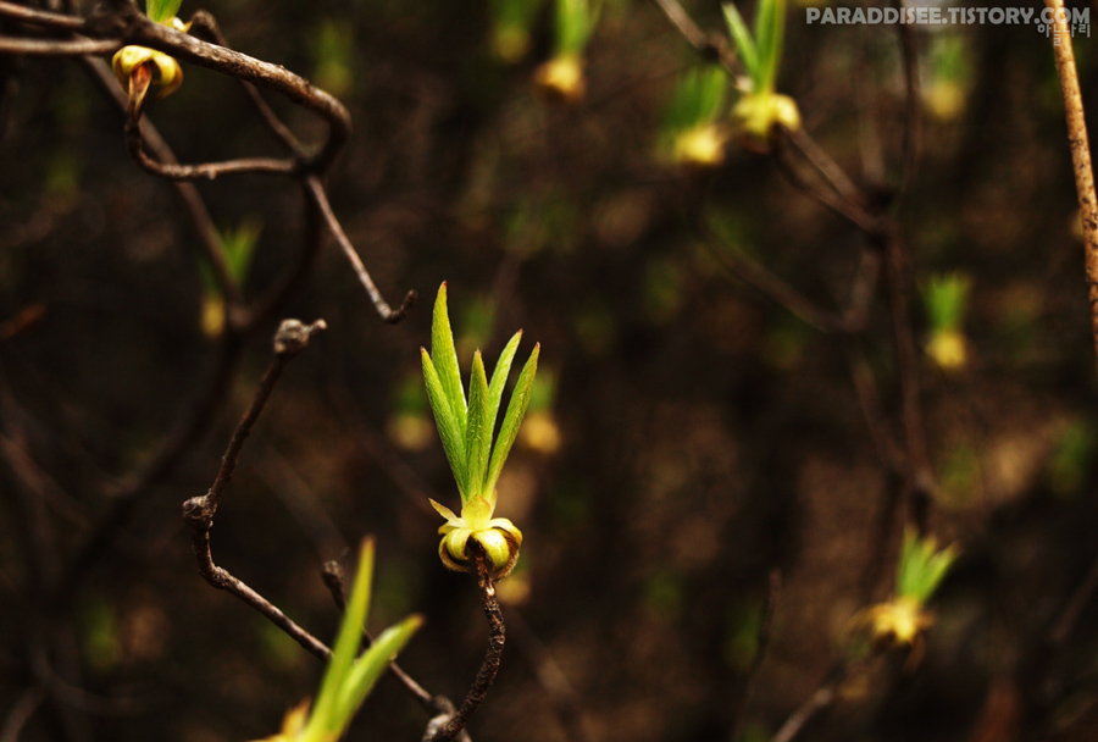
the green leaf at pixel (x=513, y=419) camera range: 15 cm
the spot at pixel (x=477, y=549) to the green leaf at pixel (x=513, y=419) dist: 2 cm
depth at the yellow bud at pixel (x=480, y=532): 14 cm
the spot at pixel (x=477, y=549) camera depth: 14 cm
